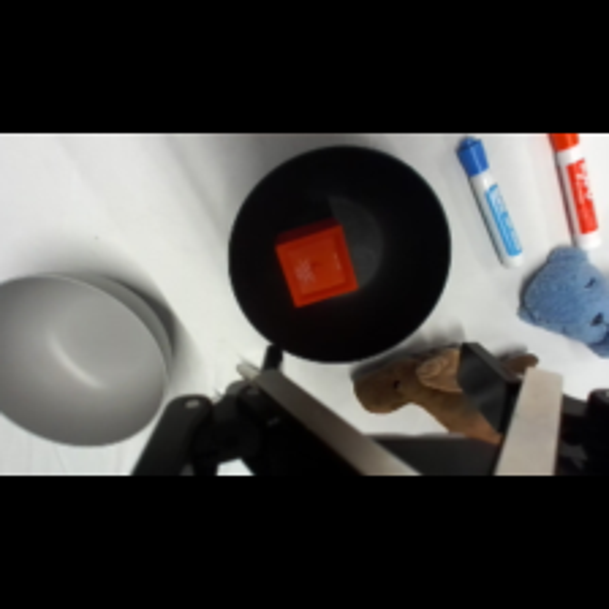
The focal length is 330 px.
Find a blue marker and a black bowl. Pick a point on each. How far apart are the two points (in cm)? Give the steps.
Blue marker: at (471, 153), depth ≈ 27.1 cm
Black bowl: at (395, 227), depth ≈ 29.4 cm
Gap in the image plane ≈ 7.9 cm
Depth gap = 29.4 - 27.1 = 2.3 cm
Distance = √(gap in the image plane² + depth gap²) = √(7.9² + 2.3²) = 8.2 cm
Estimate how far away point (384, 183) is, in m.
0.263
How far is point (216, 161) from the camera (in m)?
0.287
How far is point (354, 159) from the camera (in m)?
0.242
